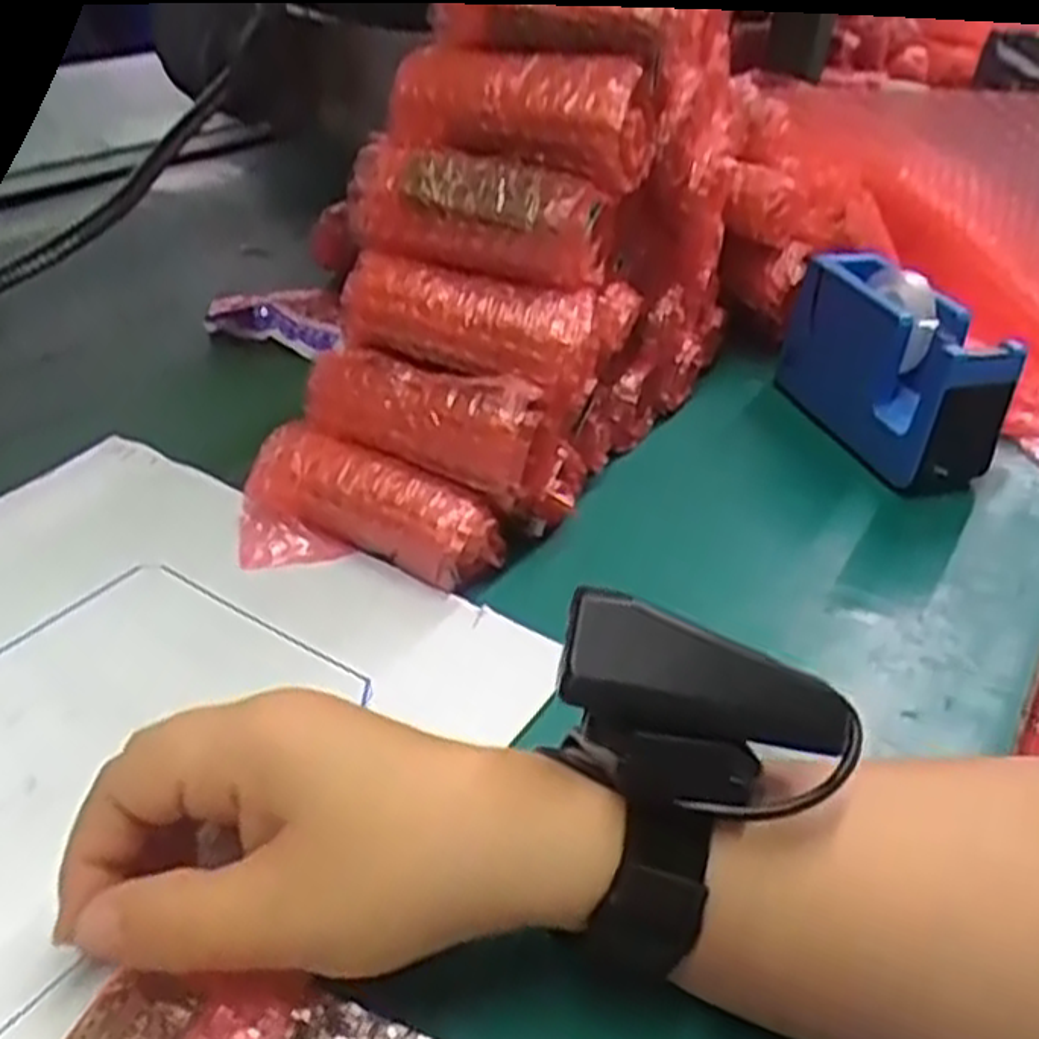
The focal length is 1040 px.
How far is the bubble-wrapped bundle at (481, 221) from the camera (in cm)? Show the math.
Edges: (348, 184), (610, 242)
True size ≈ 10.9 cm
Size in pixels = sqrt((610 - 348)^2 + (242 - 184)^2) = 268 px
Depth = focal length * true size / size in pixels = 1040 * 10.9 / 268 = 42.3 cm
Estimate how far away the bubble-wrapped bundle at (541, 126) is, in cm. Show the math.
Edges: (396, 72), (655, 136)
True size ≈ 10.8 cm
Size in pixels = sqrt((655 - 396)^2 + (136 - 72)^2) = 267 px
Depth = focal length * true size / size in pixels = 1040 * 10.8 / 267 = 42.1 cm
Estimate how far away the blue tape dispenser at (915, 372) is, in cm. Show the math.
Edges: (793, 304), (997, 442)
True size ≈ 13.1 cm
Size in pixels = sqrt((997 - 793)^2 + (442 - 304)^2) = 246 px
Depth = focal length * true size / size in pixels = 1040 * 13.1 / 246 = 55.4 cm
